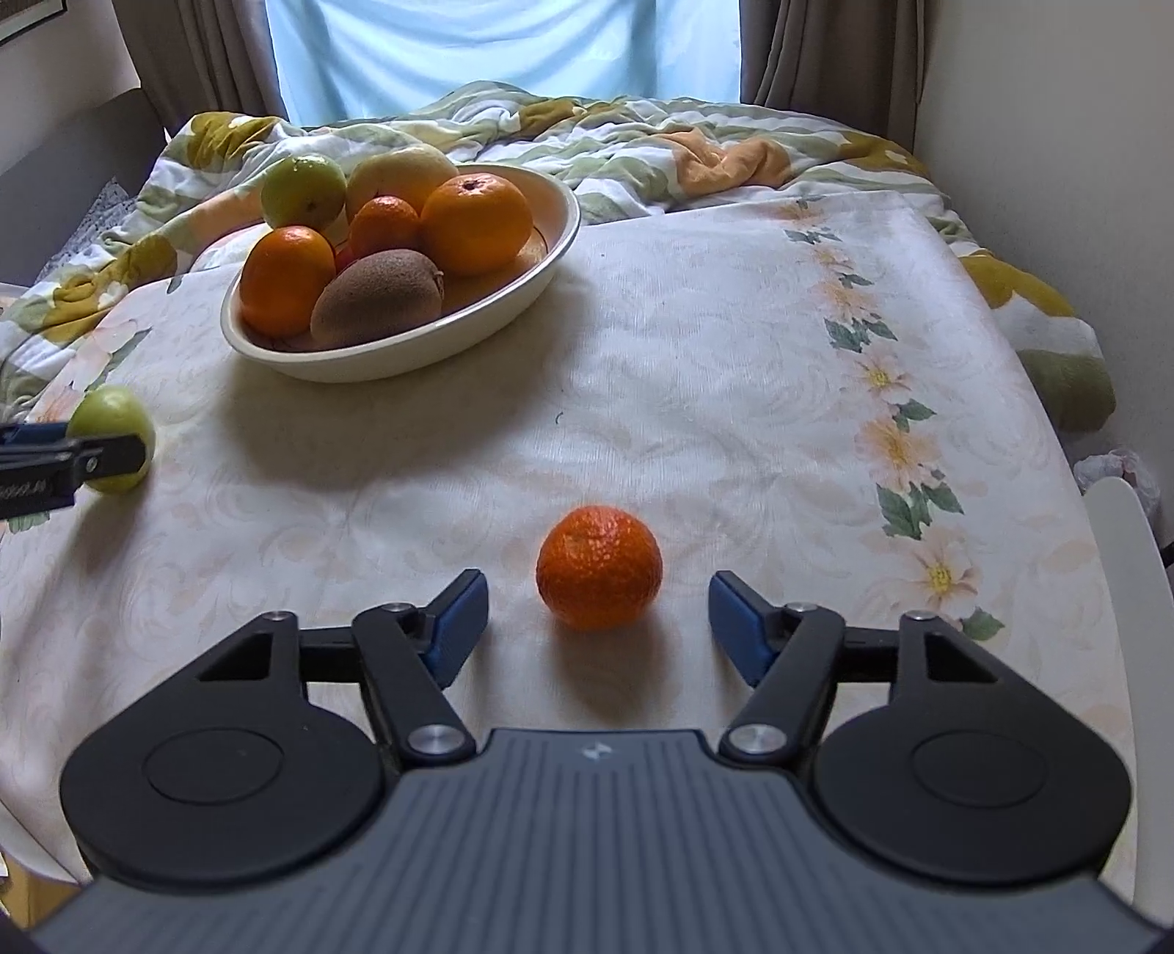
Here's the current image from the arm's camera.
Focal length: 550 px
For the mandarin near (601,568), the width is 1.3 inches.
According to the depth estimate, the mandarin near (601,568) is 5.5 inches from the camera.
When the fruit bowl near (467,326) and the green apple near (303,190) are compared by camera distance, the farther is the green apple.
